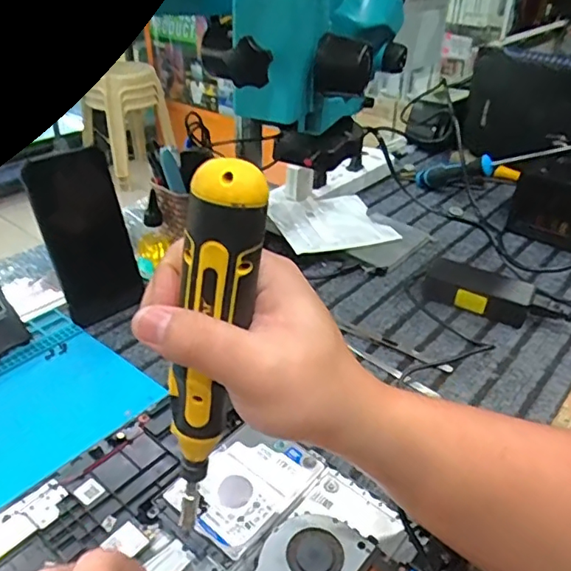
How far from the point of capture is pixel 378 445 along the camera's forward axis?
0.946ft

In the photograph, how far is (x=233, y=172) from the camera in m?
0.24

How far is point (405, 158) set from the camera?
1024 millimetres

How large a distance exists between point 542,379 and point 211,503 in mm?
320

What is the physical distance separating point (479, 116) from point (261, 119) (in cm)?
55.3

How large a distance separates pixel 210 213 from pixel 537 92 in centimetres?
76.7

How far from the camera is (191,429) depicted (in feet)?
0.95

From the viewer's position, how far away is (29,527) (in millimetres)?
356

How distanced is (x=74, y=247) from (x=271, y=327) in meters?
0.34

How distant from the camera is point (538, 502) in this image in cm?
29.0

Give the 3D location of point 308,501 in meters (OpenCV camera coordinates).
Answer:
(0.016, 0.148, 0.379)

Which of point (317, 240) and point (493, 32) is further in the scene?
point (493, 32)

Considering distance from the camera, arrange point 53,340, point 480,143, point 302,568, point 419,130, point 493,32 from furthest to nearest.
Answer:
point 493,32 → point 419,130 → point 480,143 → point 53,340 → point 302,568

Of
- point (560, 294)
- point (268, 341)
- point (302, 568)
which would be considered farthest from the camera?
point (560, 294)

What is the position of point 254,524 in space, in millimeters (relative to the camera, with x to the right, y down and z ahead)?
(-20, 154, 355)

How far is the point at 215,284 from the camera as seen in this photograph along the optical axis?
250 millimetres

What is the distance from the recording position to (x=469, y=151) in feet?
3.10

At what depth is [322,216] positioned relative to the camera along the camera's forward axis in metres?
0.72

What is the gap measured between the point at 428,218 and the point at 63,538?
1.933 feet

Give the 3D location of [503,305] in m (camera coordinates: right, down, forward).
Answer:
(0.223, 0.021, 0.564)

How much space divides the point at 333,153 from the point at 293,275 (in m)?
0.34

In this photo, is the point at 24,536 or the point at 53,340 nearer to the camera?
the point at 24,536

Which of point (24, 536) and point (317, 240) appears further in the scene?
point (317, 240)
